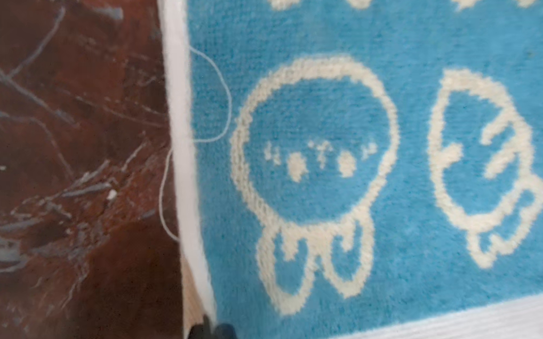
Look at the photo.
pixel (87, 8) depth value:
8.4 centimetres
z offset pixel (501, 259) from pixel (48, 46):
5.7 centimetres
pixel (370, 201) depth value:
11.7 centimetres
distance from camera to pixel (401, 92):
11.3 centimetres
